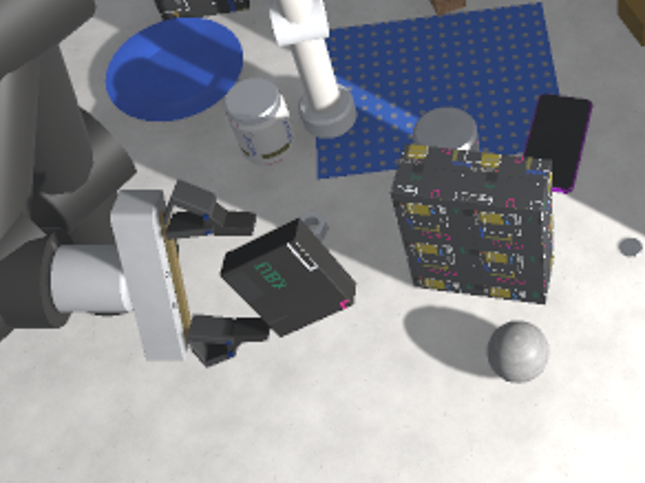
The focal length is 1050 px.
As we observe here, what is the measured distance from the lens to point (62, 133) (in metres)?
0.99

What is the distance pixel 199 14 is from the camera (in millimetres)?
1504

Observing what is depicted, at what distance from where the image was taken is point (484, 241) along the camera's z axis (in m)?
1.08

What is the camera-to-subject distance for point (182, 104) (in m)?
1.42

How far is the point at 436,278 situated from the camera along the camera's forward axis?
46.23 inches

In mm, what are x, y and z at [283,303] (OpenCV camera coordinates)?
(-29, 51, 872)

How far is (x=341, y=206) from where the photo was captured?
1.29m

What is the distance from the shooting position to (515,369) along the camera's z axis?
3.513ft

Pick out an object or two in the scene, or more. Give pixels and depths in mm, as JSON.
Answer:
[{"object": "box", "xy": [476, 221], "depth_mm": 1050}]

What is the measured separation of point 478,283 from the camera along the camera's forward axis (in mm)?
1157
